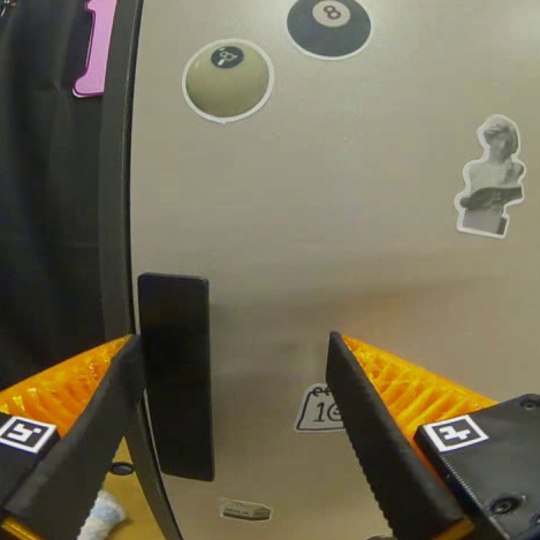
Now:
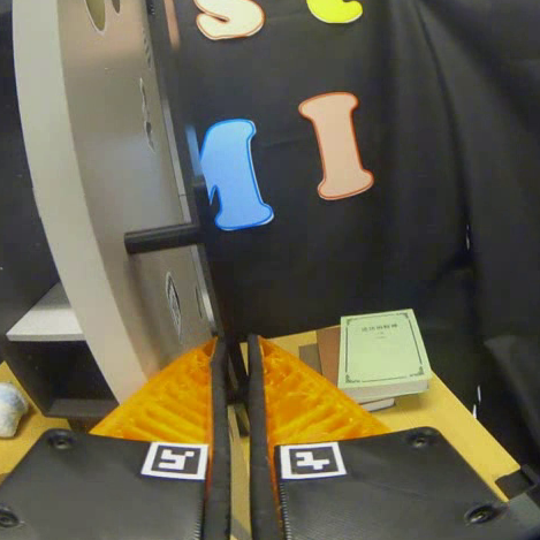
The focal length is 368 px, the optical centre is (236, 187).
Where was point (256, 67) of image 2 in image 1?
hidden
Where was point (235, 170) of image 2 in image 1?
hidden
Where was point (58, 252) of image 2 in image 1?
moved
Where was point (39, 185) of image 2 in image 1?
moved
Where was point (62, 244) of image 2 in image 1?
moved
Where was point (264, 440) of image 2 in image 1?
on the gripper
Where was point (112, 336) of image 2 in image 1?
moved
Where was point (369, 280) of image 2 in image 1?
out of view
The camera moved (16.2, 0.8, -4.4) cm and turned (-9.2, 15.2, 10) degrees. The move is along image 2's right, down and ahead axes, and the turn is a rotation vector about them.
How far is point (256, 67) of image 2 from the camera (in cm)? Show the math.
Match in image 1: hidden, so can't triangulate
Estimated depth: about 89.9 cm
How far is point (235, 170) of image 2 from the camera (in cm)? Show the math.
Match in image 1: hidden, so can't triangulate
Estimated depth: about 90.2 cm
